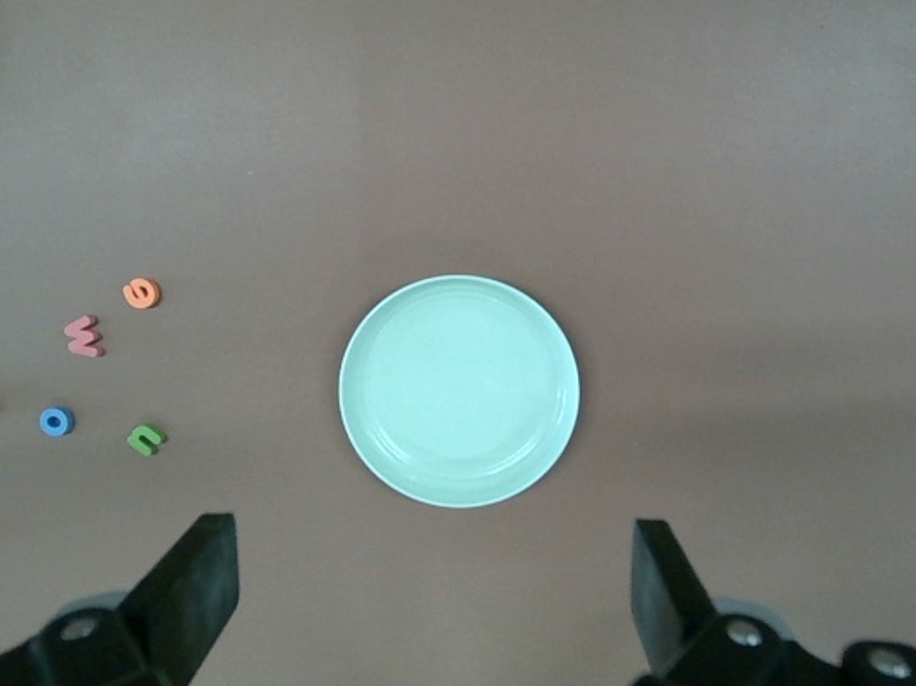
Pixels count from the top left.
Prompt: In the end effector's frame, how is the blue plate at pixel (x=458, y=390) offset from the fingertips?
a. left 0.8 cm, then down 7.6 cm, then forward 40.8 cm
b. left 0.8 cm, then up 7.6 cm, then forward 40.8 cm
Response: a. left 0.8 cm, then down 7.6 cm, then forward 40.8 cm

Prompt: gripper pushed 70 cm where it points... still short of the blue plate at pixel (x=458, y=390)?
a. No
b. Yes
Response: a. No

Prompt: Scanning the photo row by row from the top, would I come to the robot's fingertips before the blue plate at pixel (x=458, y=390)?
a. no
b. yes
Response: a. no

